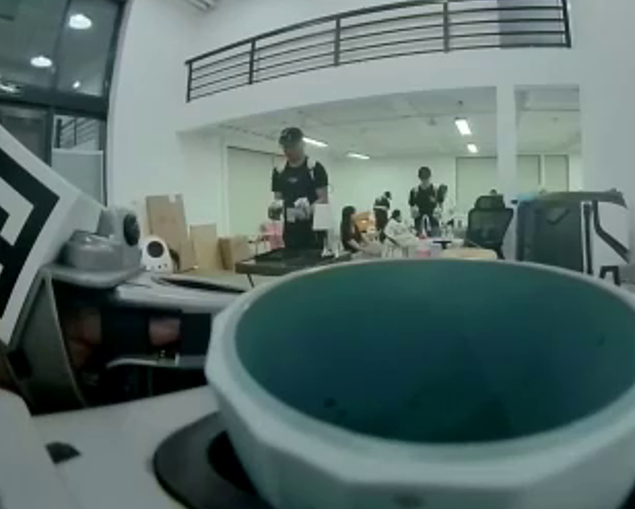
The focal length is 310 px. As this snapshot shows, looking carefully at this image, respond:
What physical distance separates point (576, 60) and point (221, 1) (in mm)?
6124

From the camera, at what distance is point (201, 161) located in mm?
6312

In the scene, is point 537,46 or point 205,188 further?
point 205,188

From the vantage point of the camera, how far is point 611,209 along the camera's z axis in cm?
128.4

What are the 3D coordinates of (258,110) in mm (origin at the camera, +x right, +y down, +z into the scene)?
(-982, -2132, 4656)

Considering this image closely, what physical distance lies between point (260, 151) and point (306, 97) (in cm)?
375.1

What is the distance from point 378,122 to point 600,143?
3.705 meters

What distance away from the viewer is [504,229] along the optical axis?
8.033 ft

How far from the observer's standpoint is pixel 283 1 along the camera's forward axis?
4347 mm

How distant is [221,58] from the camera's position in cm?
510.7

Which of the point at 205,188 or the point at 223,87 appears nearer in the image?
the point at 223,87

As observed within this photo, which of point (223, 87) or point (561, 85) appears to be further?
point (223, 87)

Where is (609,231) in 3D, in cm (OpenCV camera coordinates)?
(170.2, -10.9, 130.4)

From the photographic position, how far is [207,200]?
6.603 metres

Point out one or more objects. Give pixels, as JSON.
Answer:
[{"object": "cup", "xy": [442, 384]}]

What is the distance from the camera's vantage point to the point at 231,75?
5.016 meters

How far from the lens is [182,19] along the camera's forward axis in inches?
202.41

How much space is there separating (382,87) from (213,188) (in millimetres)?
4349
